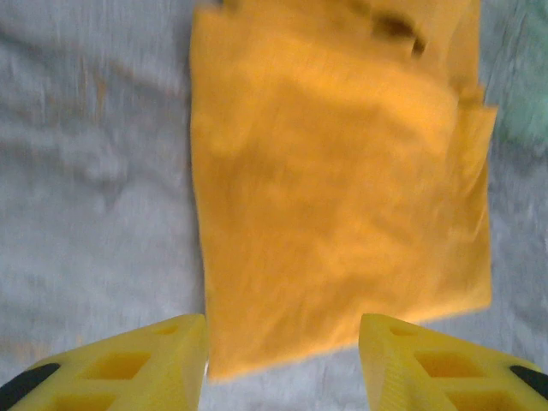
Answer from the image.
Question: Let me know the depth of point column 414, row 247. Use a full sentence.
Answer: From the lens, point column 414, row 247 is about 23.9 centimeters away.

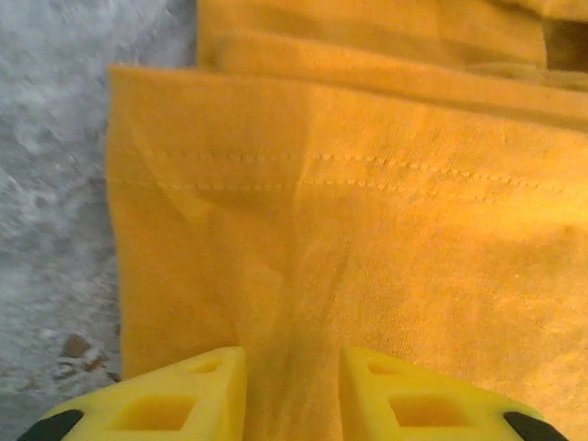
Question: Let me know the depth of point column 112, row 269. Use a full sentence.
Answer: From the lens, point column 112, row 269 is about 9.2 centimeters away.

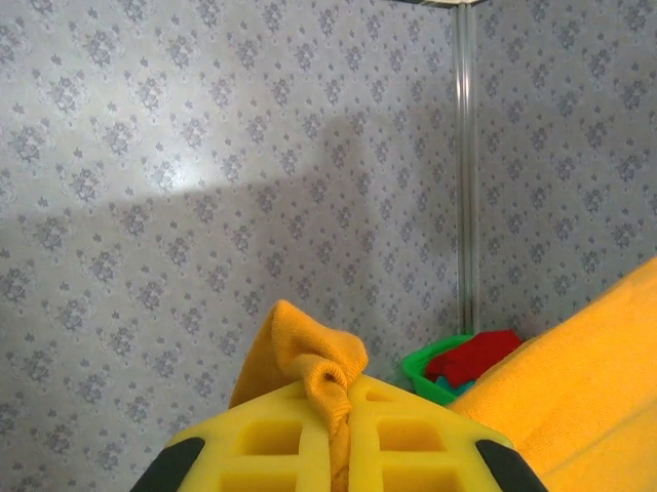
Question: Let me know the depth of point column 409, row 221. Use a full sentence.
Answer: From the lens, point column 409, row 221 is about 97.6 centimeters away.

